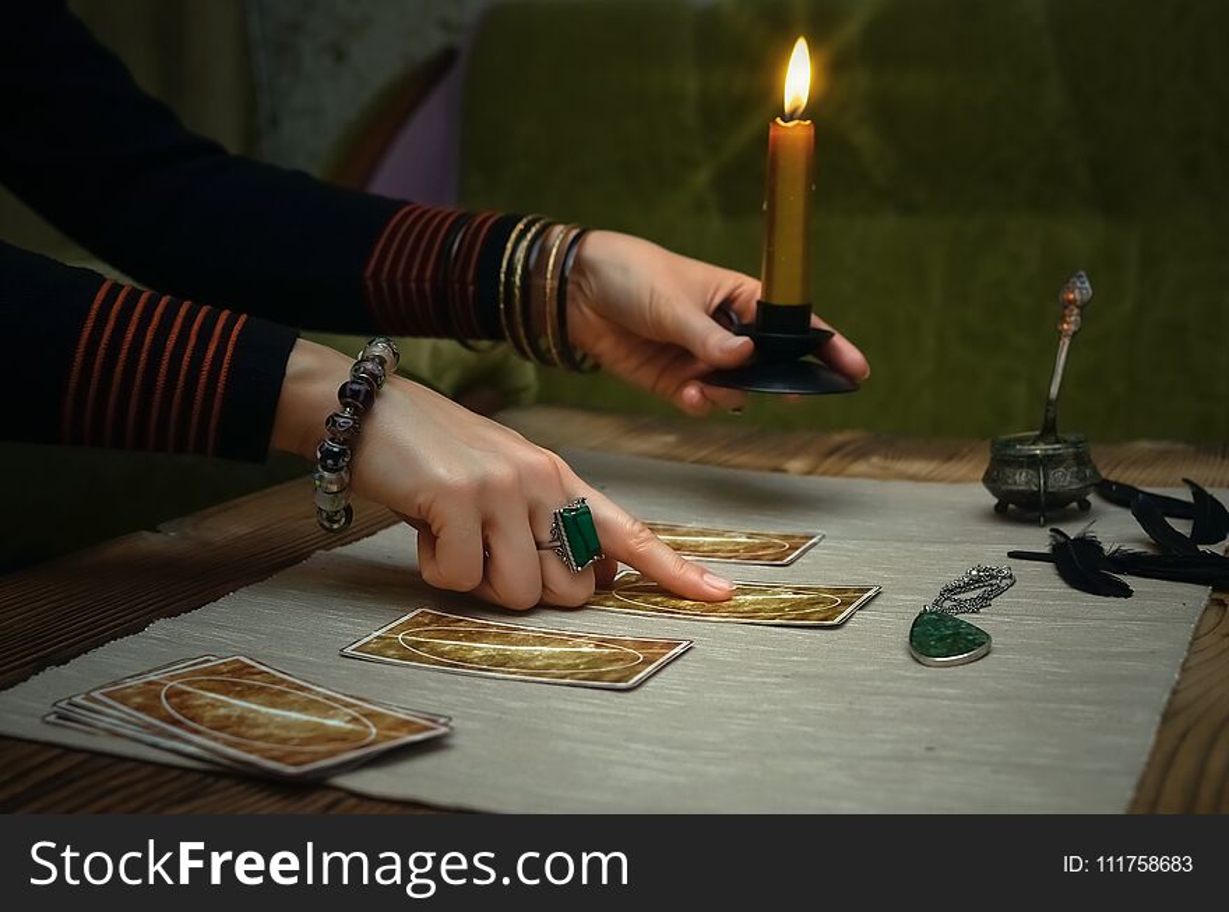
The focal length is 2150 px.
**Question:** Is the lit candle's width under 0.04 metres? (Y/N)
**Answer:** Y.

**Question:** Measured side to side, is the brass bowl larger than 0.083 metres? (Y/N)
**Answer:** N.

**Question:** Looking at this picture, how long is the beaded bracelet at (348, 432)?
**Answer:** About 0.072 metres.

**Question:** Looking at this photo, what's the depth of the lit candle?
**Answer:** About 0.875 metres.

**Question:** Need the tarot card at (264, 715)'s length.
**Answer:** About 0.112 metres.

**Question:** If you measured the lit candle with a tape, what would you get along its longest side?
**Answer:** About 0.108 metres.

